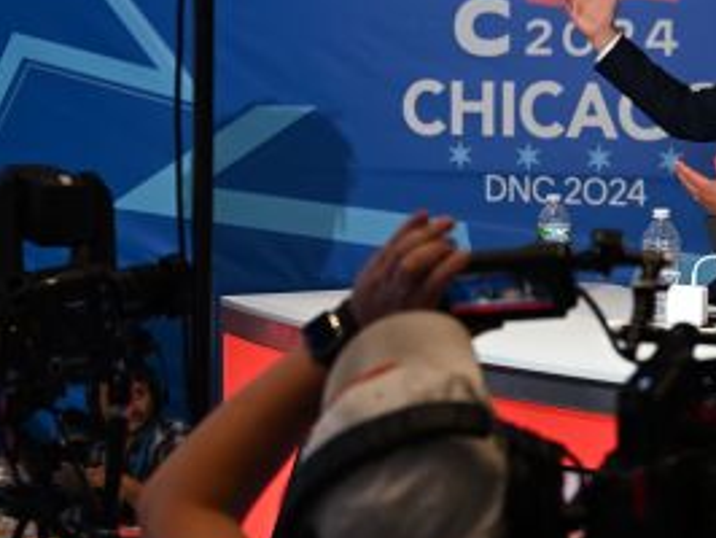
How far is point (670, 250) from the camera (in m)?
4.814
